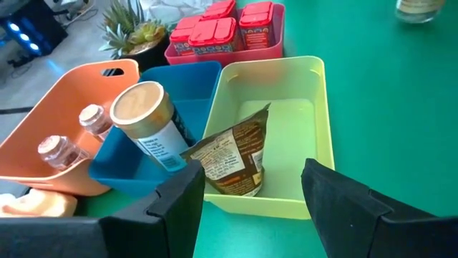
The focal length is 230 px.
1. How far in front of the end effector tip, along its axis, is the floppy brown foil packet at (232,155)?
About 109 millimeters
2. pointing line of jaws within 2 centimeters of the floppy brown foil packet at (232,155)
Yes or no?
No
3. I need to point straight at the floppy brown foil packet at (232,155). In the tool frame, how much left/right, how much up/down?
Left: 9 millimeters, down: 44 millimeters
